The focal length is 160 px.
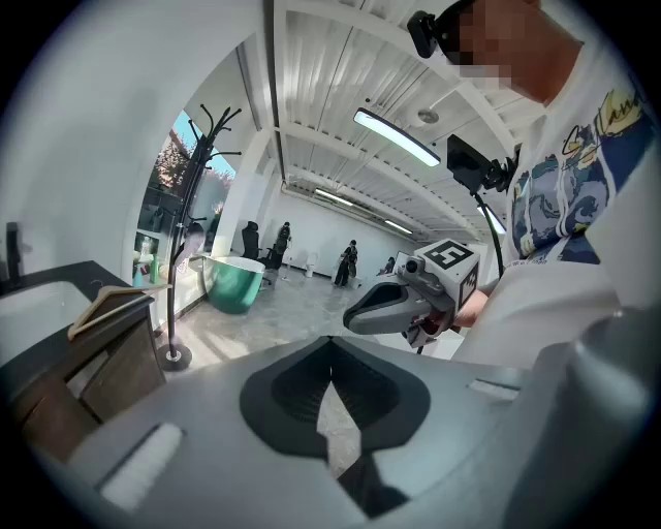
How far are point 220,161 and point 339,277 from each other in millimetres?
3996

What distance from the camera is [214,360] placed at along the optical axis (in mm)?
971

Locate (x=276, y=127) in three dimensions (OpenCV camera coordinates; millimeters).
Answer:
(-851, -2114, 1918)

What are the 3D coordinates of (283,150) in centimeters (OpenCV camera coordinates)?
(-90.0, -214.6, 254.2)

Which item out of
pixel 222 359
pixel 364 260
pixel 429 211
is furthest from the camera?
pixel 364 260

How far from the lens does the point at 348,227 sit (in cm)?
462.1

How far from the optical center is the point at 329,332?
6.661 ft

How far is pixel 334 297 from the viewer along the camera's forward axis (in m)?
3.552

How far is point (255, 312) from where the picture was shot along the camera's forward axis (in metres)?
1.882

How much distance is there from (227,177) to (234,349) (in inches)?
84.00

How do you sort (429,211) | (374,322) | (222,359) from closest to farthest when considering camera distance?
(374,322), (222,359), (429,211)

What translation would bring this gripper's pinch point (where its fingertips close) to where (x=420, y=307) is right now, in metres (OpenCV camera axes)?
(0.097, -0.001, 0.053)

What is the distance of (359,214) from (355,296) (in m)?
4.615

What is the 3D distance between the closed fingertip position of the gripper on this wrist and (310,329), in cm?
204.2

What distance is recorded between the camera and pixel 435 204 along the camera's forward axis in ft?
8.741

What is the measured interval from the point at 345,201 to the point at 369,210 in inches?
29.85

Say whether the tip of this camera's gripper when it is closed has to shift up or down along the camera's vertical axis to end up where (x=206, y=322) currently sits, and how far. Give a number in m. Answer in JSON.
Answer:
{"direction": "down", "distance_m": 0.580}

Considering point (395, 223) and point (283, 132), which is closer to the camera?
point (283, 132)

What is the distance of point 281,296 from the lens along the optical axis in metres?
2.697

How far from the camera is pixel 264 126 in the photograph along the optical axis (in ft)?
5.911

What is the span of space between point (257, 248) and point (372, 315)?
3.040m

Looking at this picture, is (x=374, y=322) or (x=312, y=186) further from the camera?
(x=312, y=186)

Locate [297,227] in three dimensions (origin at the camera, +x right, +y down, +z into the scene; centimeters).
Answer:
(-95.8, -101.4, 446.1)

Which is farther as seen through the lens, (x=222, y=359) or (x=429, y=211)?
(x=429, y=211)

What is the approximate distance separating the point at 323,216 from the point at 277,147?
233.2 centimetres

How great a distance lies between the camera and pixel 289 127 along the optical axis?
195.4 centimetres

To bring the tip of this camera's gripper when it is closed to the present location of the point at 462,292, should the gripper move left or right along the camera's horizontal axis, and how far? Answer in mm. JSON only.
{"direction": "right", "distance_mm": 150}
